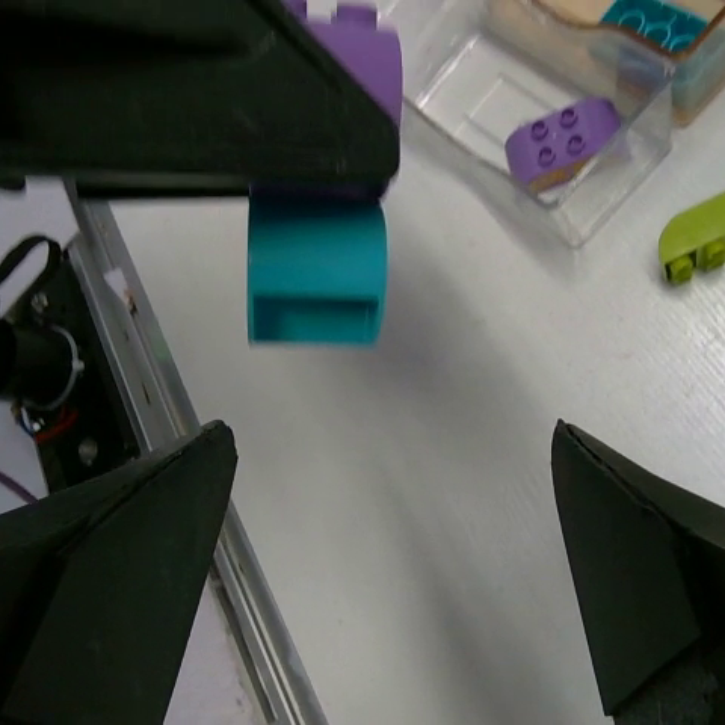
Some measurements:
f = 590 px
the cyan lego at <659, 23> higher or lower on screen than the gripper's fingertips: Higher.
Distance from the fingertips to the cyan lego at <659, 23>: 27 centimetres.
